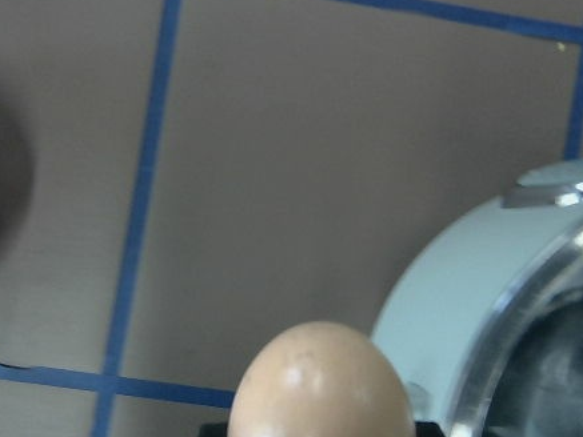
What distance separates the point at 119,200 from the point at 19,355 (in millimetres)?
101

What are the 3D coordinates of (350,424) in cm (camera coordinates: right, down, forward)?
(1.2, 4.4, 13.1)

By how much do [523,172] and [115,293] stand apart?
0.800 feet

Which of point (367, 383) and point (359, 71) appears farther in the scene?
point (359, 71)

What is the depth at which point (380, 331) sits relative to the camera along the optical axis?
1.121 feet

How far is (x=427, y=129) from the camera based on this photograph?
359mm

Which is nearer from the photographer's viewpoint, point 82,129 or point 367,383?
point 367,383

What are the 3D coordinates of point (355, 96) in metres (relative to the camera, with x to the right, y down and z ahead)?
(0.036, -0.070, 0.356)

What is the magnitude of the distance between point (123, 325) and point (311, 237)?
0.116 meters

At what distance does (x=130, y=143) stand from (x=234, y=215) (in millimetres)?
70

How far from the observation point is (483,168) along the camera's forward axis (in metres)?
0.362

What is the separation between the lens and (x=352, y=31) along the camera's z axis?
1.171 ft

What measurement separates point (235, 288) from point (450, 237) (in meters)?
0.121

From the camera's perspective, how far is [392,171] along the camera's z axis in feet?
1.170

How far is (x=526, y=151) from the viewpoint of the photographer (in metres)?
0.364

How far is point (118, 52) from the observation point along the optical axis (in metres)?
0.344

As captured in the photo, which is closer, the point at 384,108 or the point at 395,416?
the point at 395,416

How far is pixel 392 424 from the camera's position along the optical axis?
136mm

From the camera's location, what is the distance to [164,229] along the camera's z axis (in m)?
0.343

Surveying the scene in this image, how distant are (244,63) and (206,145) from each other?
0.170 feet

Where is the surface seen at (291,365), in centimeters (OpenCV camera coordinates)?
(0.0, 3.3, 13.9)
